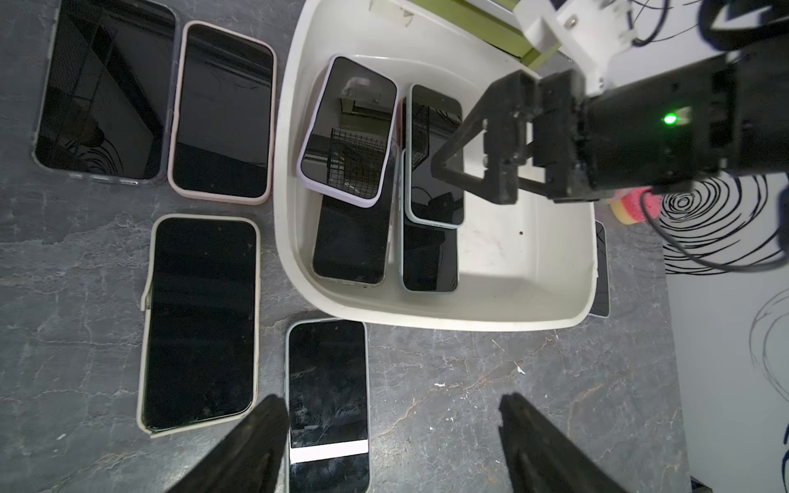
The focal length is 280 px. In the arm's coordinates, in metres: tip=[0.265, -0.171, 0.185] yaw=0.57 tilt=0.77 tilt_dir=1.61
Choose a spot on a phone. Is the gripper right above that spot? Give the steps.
Phone: at (223, 124)
Where the gripper would land: (308, 342)
Gap right in the image ≈ -0.082 m
Gap up in the image ≈ 0.178 m
Image right, in the arm's axes = (cos(yaw), sin(yaw)) = (cos(0.57), sin(0.57)) = (0.842, 0.540)
Image up, in the arm's axes = (-sin(yaw), cos(yaw)) = (-0.540, 0.842)
Move = gap right × image right + gap up × image up = -0.082 × (0.842, 0.540) + 0.178 × (-0.540, 0.842) = (-0.165, 0.106) m
Goal = tip + move = (0.265, -0.171) + (-0.165, 0.106) = (0.100, -0.065) m
Distance to move = √((-0.165)² + 0.106²) = 0.196 m
Lined up (within 0.02 m)? 0.196 ≥ 0.02, so no
